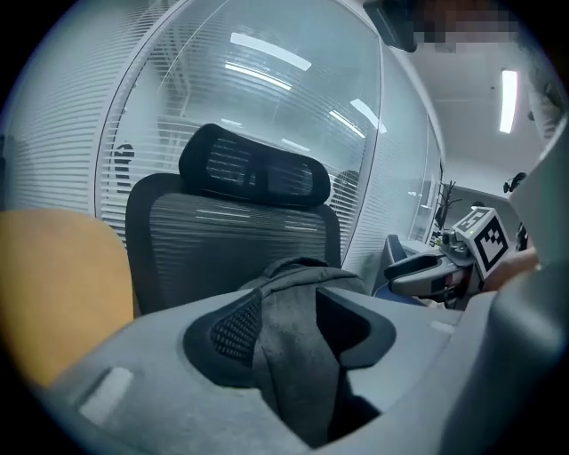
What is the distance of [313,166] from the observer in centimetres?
35.4

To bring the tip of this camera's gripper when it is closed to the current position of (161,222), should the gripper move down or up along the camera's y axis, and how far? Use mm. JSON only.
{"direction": "up", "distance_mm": 59}

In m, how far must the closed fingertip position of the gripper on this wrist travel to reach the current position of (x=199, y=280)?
0.18

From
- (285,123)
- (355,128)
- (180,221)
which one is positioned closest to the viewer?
(180,221)

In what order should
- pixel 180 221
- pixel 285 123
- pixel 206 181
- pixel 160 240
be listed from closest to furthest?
pixel 160 240 < pixel 180 221 < pixel 206 181 < pixel 285 123

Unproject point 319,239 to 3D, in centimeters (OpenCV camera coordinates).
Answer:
(10.3, 4.0, 39.3)

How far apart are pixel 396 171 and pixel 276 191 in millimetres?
880

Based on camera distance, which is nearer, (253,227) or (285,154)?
(253,227)

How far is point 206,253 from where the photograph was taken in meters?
0.21

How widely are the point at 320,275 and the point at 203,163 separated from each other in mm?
288

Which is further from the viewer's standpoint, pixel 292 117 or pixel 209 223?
pixel 292 117

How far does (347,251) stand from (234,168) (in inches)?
26.23

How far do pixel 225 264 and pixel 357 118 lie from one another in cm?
76.5

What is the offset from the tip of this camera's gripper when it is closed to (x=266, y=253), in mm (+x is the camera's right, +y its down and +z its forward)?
(-49, 7, 175)

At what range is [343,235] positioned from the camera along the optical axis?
2.098 ft

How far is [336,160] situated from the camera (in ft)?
1.63

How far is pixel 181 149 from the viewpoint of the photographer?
0.28 metres

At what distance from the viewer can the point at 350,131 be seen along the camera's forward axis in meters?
0.48

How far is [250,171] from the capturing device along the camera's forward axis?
0.28 meters

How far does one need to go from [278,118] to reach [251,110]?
0.09 m

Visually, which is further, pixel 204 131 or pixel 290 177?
pixel 290 177

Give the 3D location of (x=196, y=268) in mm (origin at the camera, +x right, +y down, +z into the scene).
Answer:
(-148, 71, 194)

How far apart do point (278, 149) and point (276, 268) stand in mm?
295

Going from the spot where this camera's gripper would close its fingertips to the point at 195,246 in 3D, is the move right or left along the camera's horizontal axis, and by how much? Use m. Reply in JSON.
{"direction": "left", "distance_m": 0.160}

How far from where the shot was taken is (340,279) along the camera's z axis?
0.22 meters

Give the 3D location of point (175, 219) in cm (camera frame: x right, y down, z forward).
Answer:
(-18.3, -1.2, 18.8)

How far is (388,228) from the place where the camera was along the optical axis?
0.83 meters
